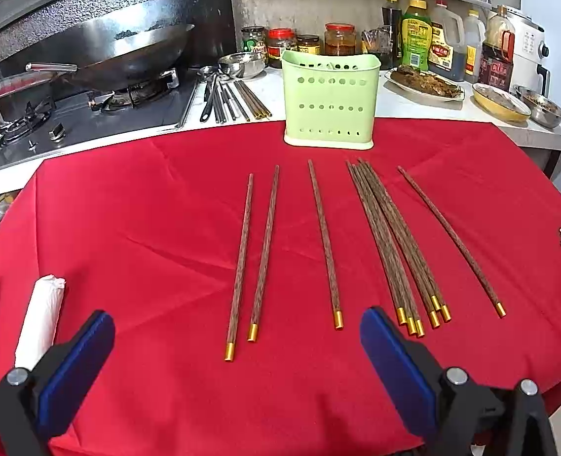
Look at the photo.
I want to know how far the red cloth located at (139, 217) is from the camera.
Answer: 0.355 metres
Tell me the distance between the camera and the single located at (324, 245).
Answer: 0.317 metres
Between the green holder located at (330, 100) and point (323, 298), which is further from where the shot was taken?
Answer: the green holder located at (330, 100)
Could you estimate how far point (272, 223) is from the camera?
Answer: 0.340 metres
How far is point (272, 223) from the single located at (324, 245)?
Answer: 0.064 metres
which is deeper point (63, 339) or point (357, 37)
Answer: point (357, 37)
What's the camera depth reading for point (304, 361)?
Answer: 0.233 metres
